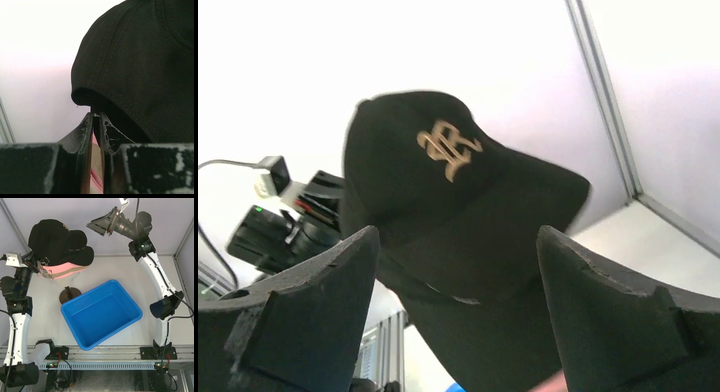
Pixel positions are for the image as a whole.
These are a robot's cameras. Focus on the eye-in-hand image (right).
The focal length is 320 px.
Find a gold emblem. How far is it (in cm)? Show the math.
Position in the image: (449, 147)
Endpoints: (432, 129), (467, 165)
Span in the image = √((467 − 432)² + (165 − 129)²) = 50 px
Actual span ≈ 4.5 cm
Depth = focal length × actual span ÷ span in the image = 320 × 4.5 ÷ 50 = 28.8 cm
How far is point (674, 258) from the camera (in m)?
0.65
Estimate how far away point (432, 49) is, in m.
0.63
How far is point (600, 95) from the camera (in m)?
0.72
